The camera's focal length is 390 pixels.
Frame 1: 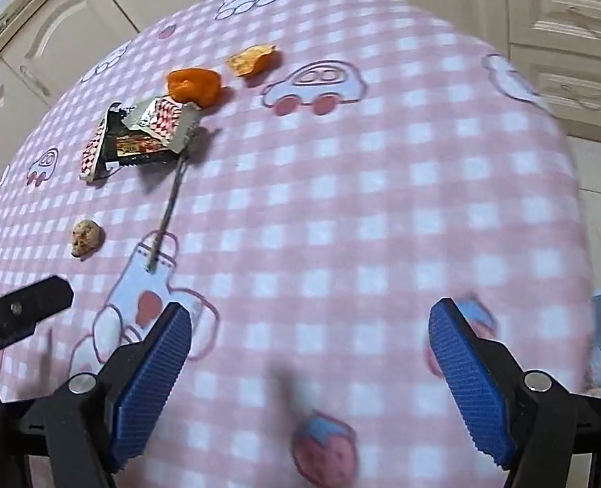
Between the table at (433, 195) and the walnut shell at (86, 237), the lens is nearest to the table.
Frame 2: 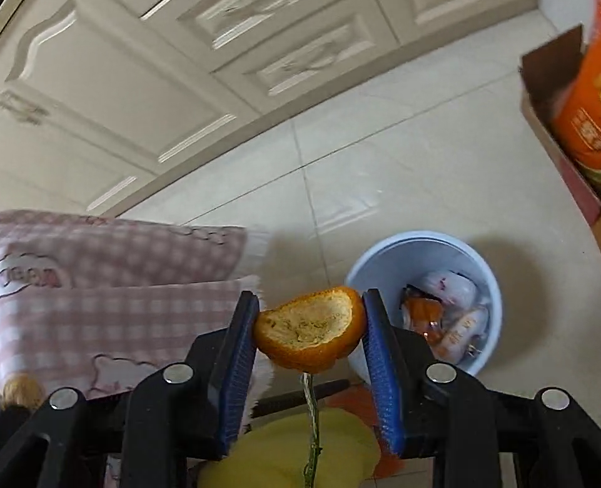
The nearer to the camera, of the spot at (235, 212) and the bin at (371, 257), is the bin at (371, 257).
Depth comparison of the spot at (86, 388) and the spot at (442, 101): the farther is the spot at (442, 101).
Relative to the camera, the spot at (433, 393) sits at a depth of 7.8 cm.
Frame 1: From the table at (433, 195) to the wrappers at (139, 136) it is 19.0 cm.
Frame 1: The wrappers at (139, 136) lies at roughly 23.6 cm from the camera.
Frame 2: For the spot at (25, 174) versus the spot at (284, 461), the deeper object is the spot at (25, 174).
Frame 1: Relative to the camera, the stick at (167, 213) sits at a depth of 21.8 cm.
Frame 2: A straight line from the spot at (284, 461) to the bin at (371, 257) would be 32.4 cm long.
